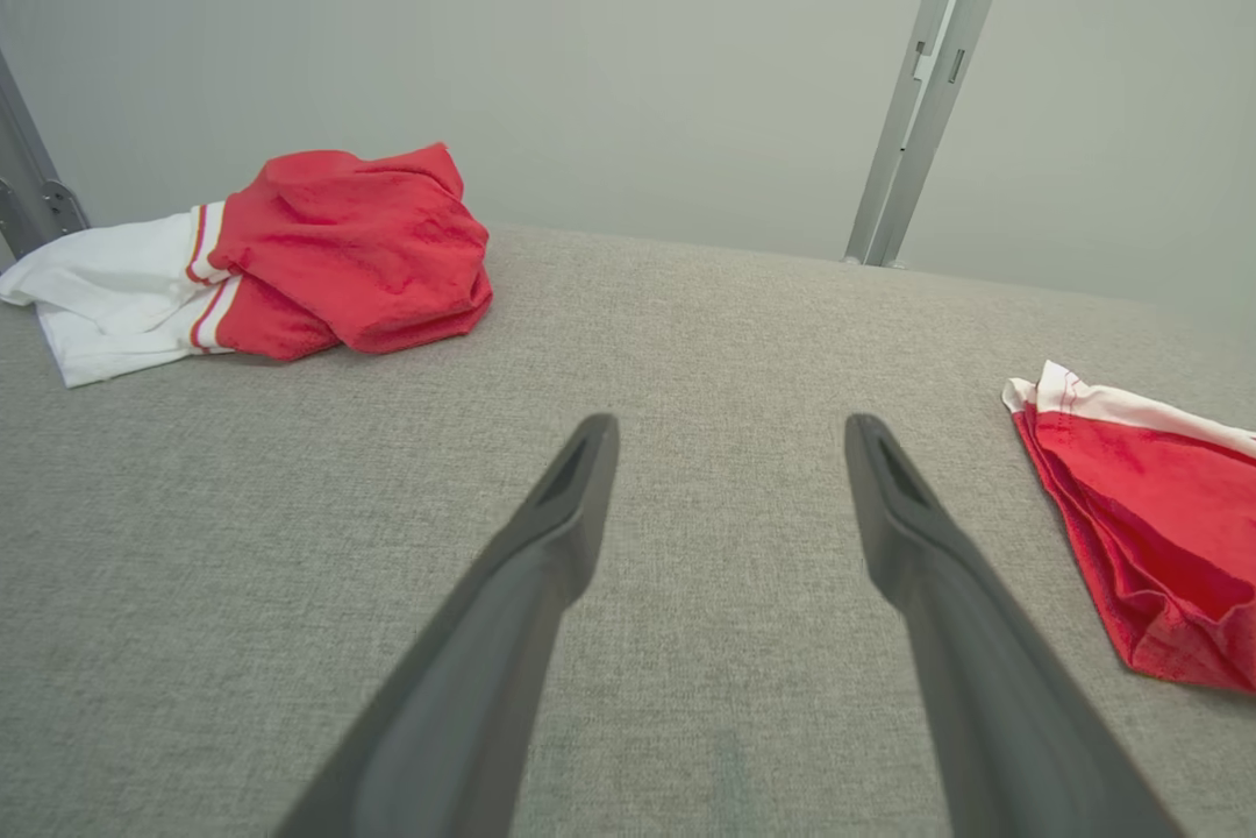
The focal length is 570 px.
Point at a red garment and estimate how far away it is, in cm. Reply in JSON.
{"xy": [339, 251], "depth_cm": 25.6}
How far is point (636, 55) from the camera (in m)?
0.605
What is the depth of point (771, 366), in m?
0.295
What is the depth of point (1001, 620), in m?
0.065
